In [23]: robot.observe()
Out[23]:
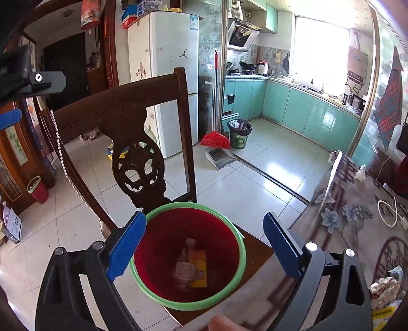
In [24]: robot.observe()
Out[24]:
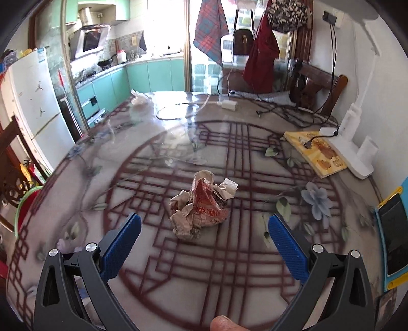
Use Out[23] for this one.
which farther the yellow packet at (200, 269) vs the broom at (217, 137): The broom.
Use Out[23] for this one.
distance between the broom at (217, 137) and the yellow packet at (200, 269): 1.29 metres.
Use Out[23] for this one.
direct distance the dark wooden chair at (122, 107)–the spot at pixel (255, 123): 2.37 metres.
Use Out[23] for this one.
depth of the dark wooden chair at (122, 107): 0.33 metres.
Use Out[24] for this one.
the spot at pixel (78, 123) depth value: 1.21 metres.
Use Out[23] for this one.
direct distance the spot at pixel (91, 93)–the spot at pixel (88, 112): 2.54 metres.
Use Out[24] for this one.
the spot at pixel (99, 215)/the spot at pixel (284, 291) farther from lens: The spot at pixel (99, 215).
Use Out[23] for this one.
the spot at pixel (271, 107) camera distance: 2.36 metres.
